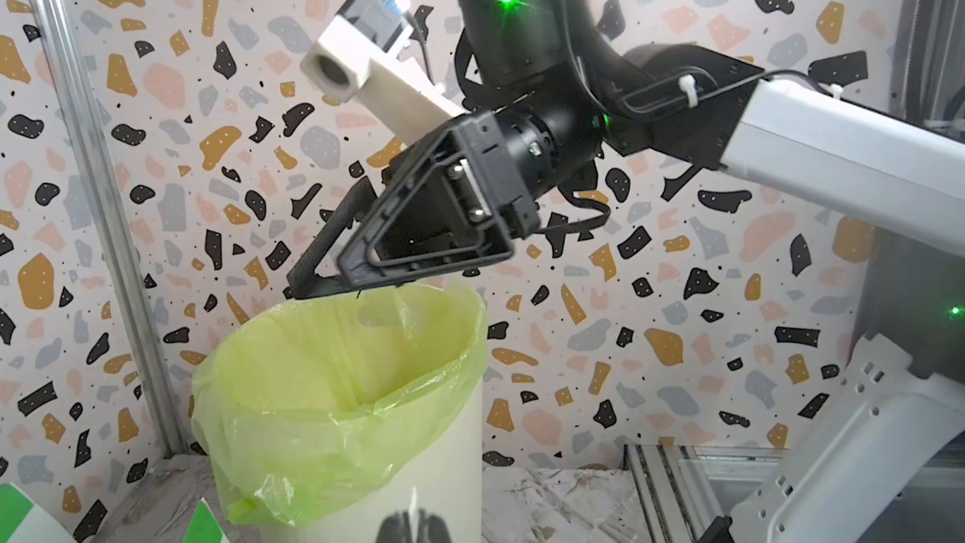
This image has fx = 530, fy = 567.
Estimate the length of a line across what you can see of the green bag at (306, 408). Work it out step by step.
Real size ≈ 24.5 cm
Opposite edges: (203, 448), (485, 341)
Apparent size = √((485 − 203)² + (448 − 341)²) = 302 px
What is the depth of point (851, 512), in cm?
38.8
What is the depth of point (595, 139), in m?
0.328
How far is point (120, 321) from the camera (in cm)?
80.0
